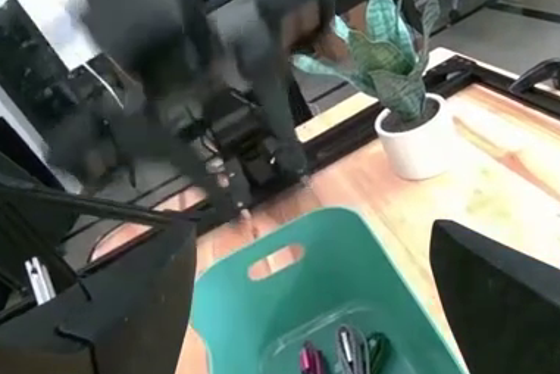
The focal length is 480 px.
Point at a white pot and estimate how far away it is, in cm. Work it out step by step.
Pixel: (419, 149)
Endpoints: (385, 151), (453, 127)
Size in pixels = √((453 - 385)² + (151 - 127)²) = 72 px
Actual size ≈ 8.9 cm
Depth = focal length × actual size / size in pixels = 480 × 8.9 / 72 = 59.3 cm
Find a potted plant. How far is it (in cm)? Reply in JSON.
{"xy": [384, 66], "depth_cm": 54.2}
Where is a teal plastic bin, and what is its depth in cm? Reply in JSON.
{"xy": [341, 287], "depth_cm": 48.7}
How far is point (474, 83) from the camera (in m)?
0.751
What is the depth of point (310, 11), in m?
0.296
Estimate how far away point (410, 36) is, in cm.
58.0
